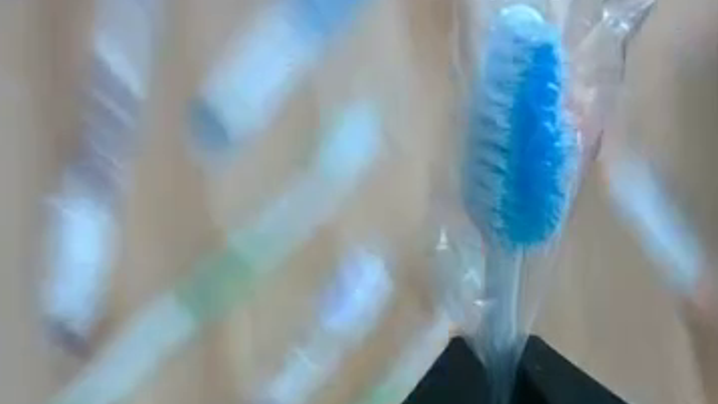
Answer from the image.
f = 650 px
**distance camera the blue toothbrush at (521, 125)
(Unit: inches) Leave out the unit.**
3.7

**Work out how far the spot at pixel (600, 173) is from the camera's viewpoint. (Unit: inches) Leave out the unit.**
10.4

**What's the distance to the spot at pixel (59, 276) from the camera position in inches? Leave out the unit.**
11.4

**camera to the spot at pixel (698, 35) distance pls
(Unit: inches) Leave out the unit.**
10.9

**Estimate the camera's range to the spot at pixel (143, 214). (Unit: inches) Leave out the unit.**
11.6

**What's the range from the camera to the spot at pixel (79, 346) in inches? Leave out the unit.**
11.0

